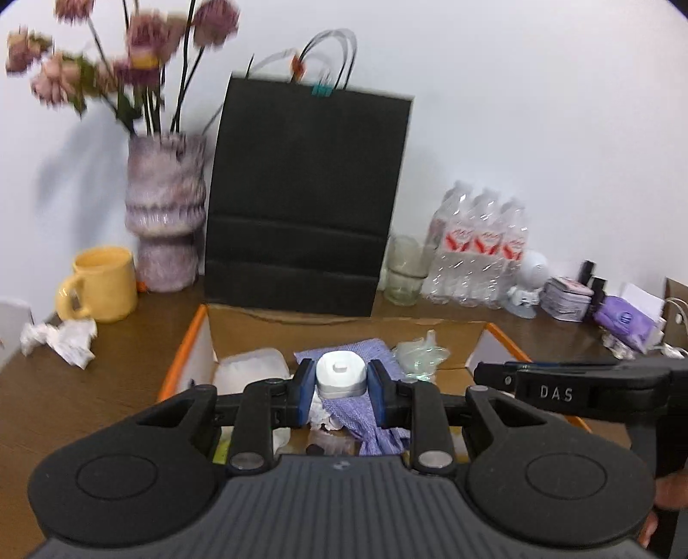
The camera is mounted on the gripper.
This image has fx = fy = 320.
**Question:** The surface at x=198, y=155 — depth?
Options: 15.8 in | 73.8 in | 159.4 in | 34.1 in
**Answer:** 15.8 in

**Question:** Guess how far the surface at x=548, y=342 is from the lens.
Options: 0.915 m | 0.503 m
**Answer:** 0.503 m

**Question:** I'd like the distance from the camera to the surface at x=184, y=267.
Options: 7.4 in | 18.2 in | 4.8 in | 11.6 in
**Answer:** 18.2 in

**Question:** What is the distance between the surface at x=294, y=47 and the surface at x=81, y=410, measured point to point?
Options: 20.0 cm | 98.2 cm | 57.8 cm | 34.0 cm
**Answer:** 57.8 cm

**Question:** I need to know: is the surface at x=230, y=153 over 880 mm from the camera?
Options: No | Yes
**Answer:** No

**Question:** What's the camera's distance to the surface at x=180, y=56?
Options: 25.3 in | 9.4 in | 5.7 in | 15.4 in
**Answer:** 15.4 in

